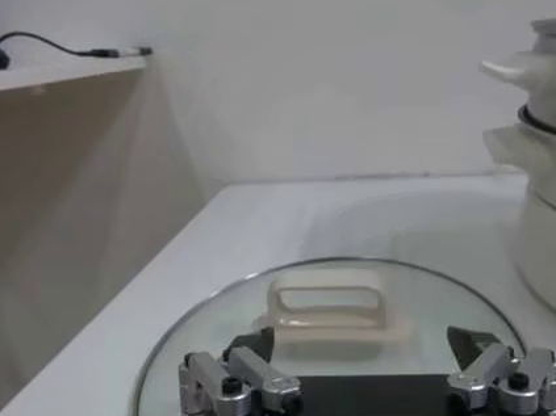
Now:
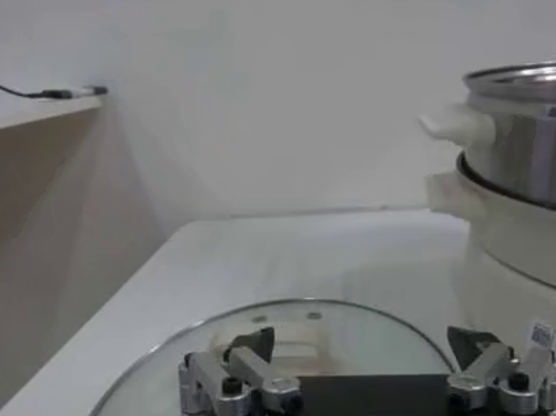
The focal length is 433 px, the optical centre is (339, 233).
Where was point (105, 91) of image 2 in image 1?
[150, 51]
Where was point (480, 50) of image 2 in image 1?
[535, 7]
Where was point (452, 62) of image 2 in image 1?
[505, 20]
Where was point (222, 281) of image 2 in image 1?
[266, 240]
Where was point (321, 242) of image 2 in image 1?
[363, 205]
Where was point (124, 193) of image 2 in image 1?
[166, 156]
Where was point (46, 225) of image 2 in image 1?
[91, 187]
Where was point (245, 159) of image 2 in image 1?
[286, 122]
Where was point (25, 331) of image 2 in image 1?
[70, 291]
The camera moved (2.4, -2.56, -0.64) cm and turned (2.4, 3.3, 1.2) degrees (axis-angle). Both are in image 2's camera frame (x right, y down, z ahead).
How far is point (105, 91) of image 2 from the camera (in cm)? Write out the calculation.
Same point in image 1: (150, 51)
Lens distortion: small
Corrected for the turn = (150, 51) rotated by (-2.4, -3.3, -1.2) degrees = (119, 72)
Disparity in y = 72 − 91 = -19 px
Pixels from centre = 72 − 233 = -161 px
Depth = (focal length × move down − pixels from centre × move ahead) / disparity = (433 × (-2.56) − (-161) × (-0.64)) / (-19) = (-1108.48 − 103.04) / (-19) = -1211.52 / (-19) = 63.8 cm
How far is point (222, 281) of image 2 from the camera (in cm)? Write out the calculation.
Same point in image 1: (266, 240)
Lens distortion: small
Corrected for the turn = (266, 240) rotated by (-2.4, -3.3, -1.2) degrees = (240, 260)
Disparity in y = 260 − 281 = -21 px
Pixels from centre = 260 − 233 = 27 px
Depth = (focal length × move down − pixels from centre × move ahead) / disparity = (433 × (-2.56) − 27 × (-0.64)) / (-21) = (-1108.48 − (-17.28)) / (-21) = -1091.2 / (-21) = 52.0 cm
